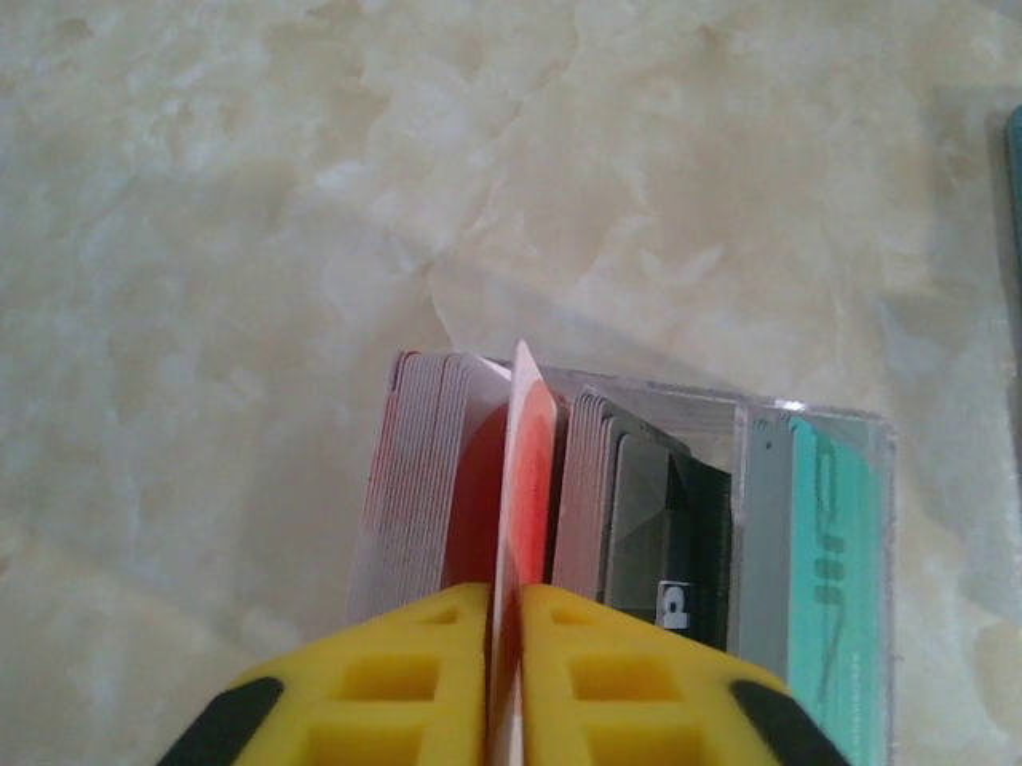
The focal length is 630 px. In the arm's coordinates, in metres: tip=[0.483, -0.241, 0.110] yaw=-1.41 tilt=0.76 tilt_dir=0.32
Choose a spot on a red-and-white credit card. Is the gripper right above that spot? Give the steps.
Red-and-white credit card: at (530, 463)
Going straight down, the gripper lands at: (551, 600)
Gap right in the picture ≈ 0.004 m
Gap up in the picture ≈ 0.025 m
Picture right, in the arm's axes = (cos(yaw), sin(yaw)) = (cos(-1.41), sin(-1.41)) = (0.160, -0.987)
Picture up, in the arm's axes = (-sin(yaw), cos(yaw)) = (0.987, 0.160)
Move = gap right · picture right + gap up · picture up = 0.004 · (0.160, -0.987) + 0.025 · (0.987, 0.160) = (0.025, 0.000) m
Target = tip + move = (0.483, -0.241) + (0.025, 0.000) = (0.508, -0.241) m
Distance to move = √(0.025² + 0.000²) = 0.025 m
Lined up (within 0.02 m)? 0.025 ≥ 0.02, so no
